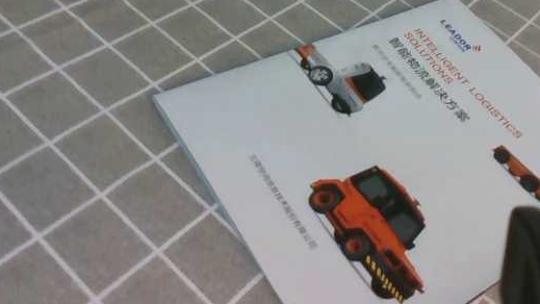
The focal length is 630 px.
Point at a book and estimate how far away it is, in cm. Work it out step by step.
Pixel: (388, 154)
Endpoints: (330, 37), (495, 283)
Apparent size = sqrt((495 - 330)^2 + (283 - 37)^2) = 296 px
Actual size ≈ 21.3 cm
Distance = focal length * actual size / apparent size = 630 * 21.3 / 296 = 45.3 cm
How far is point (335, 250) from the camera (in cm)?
36.0
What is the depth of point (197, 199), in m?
0.365
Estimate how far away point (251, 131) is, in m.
0.407
